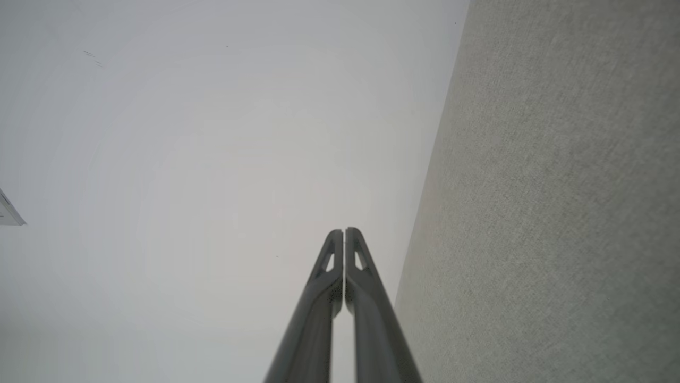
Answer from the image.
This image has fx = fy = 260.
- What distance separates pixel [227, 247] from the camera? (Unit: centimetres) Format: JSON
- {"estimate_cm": 69.3}
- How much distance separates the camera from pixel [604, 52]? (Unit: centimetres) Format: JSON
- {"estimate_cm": 13.2}
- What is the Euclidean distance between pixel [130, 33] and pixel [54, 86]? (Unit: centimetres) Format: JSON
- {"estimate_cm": 19.7}
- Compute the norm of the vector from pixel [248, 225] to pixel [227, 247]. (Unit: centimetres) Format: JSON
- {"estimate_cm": 9.3}
